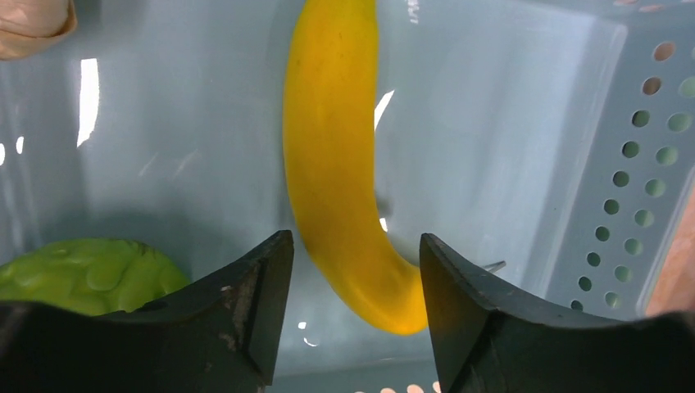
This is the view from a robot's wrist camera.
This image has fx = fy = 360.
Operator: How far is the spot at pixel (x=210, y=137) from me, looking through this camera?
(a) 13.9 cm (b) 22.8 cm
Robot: a
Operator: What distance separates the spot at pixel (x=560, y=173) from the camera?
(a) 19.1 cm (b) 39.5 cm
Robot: a
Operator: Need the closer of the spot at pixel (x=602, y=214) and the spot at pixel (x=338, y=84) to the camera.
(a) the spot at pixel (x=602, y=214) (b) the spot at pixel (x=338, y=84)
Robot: b
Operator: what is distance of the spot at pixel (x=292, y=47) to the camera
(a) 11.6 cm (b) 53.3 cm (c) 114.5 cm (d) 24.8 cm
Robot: a
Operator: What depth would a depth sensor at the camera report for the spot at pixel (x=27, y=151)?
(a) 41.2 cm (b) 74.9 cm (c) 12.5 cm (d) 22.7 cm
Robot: c
